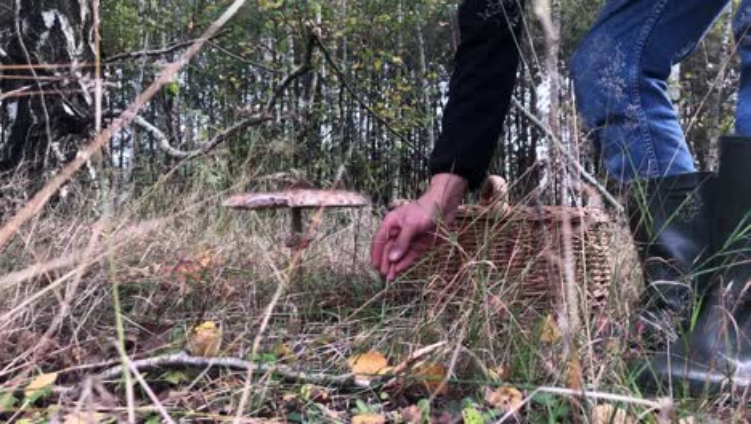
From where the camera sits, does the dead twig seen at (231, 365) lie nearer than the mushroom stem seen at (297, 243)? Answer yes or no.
Yes.

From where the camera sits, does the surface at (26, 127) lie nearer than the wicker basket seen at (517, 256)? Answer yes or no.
No.

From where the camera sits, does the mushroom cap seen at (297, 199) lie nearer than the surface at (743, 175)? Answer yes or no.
No.

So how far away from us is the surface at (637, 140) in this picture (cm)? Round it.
167 cm.

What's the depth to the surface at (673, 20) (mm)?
1663 mm.

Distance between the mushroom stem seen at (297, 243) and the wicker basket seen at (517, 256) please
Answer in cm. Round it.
34 cm.

